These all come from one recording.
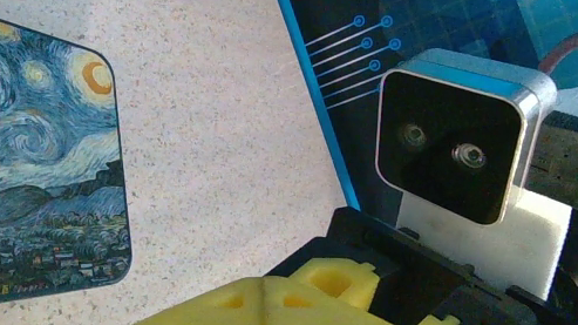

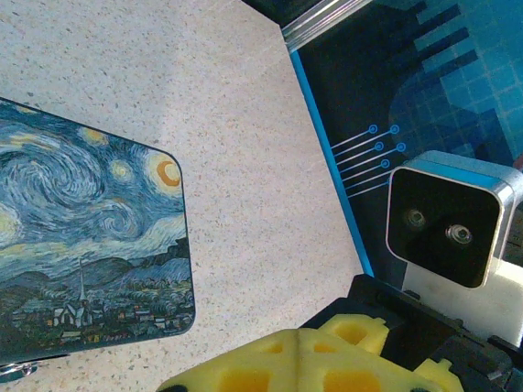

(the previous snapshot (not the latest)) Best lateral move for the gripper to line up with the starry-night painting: left.
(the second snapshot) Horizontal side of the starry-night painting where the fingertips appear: right
